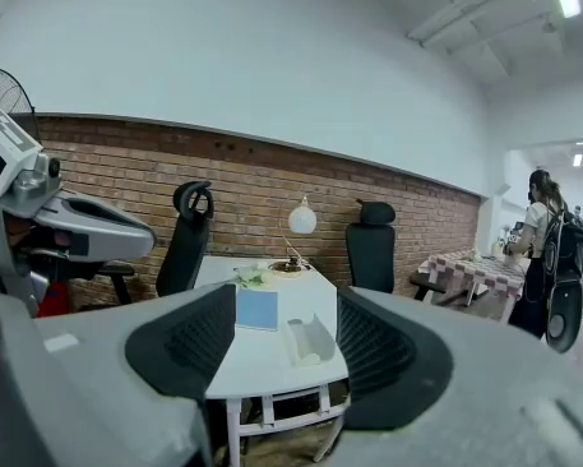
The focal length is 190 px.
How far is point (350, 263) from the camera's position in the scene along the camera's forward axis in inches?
43.61

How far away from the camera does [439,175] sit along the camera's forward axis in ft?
4.620

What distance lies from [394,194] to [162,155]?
1637 mm

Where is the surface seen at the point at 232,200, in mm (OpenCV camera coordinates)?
(-333, -178, 1053)

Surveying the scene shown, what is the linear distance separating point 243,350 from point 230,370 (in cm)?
7.3

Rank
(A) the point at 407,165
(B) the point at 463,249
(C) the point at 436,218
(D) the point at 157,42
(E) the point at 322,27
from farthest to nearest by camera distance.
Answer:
(B) the point at 463,249
(C) the point at 436,218
(A) the point at 407,165
(E) the point at 322,27
(D) the point at 157,42

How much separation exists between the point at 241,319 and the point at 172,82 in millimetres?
1099

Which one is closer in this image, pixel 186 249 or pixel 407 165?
pixel 186 249

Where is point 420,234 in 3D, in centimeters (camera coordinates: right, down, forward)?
(118.2, 4.4, 161.6)

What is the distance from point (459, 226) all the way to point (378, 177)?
1473 millimetres

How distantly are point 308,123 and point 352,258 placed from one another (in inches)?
31.82

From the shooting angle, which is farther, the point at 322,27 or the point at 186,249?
the point at 322,27

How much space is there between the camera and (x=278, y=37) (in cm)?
77.0

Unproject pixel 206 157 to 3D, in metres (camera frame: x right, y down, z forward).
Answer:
(-0.476, -0.406, 0.952)

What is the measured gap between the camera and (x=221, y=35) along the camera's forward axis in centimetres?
67.3

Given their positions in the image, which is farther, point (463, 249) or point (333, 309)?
point (463, 249)

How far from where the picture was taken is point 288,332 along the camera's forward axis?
55.4 cm

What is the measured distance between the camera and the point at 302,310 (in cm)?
67.6

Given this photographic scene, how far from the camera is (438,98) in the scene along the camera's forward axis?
1272 millimetres

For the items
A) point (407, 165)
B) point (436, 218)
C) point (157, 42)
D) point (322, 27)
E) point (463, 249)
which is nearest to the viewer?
point (157, 42)

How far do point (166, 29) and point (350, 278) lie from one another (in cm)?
199.6

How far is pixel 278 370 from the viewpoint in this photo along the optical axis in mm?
409

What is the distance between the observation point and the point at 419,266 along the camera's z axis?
169.5 centimetres
